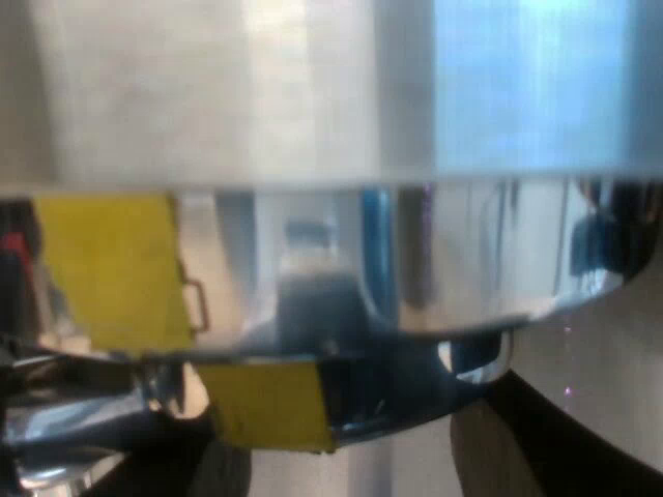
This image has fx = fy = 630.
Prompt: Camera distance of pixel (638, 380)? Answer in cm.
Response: 15.8

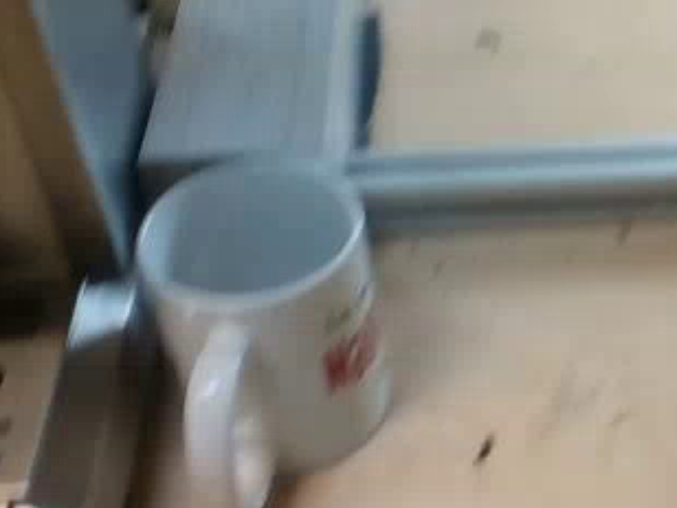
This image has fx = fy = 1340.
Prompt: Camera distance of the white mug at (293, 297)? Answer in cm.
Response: 45.5

